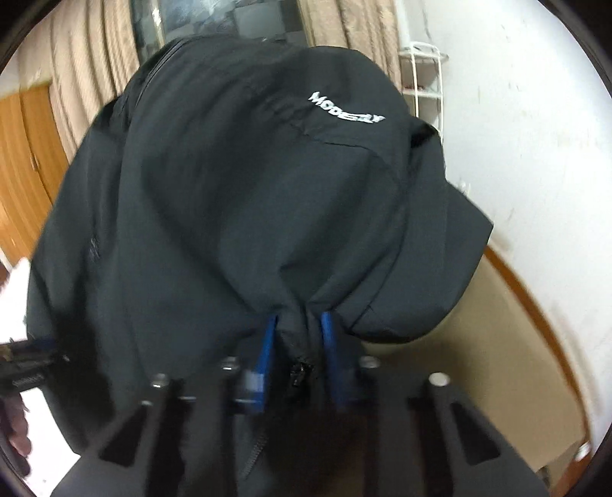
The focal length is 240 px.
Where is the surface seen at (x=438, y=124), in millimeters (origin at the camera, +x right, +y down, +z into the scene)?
(754, -719, 987)

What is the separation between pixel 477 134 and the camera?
0.756 meters

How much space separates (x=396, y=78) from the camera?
871 millimetres

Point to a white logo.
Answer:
(349, 116)

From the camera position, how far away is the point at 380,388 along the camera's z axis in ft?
0.210

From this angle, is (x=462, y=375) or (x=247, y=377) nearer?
(x=247, y=377)

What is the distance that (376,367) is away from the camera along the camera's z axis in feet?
0.243

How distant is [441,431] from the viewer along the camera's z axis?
0.044 m

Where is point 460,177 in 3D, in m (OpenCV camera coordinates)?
(0.846, -0.417, 1.000)

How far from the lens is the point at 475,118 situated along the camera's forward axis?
2.359 feet

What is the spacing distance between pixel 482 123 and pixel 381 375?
1.180 metres

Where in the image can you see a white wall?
(536, 134)

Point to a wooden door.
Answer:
(27, 161)

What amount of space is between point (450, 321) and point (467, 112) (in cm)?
116.3

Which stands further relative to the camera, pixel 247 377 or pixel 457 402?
pixel 247 377

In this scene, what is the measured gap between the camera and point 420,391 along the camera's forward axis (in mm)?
60

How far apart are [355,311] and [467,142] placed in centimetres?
121.6

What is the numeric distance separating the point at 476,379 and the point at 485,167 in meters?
1.111

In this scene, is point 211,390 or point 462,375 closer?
point 211,390

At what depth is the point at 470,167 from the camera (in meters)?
0.896
